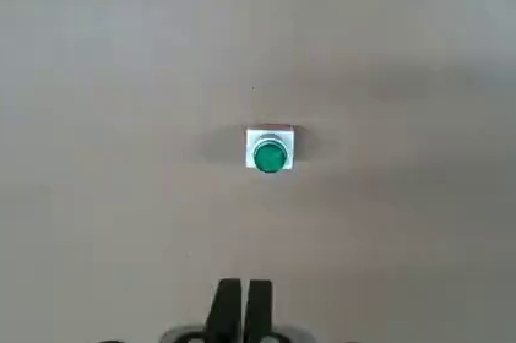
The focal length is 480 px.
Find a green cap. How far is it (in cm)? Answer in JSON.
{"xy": [270, 152], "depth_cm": 34.2}
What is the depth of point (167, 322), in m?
0.447
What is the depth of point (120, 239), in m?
0.430
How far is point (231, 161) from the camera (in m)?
0.417
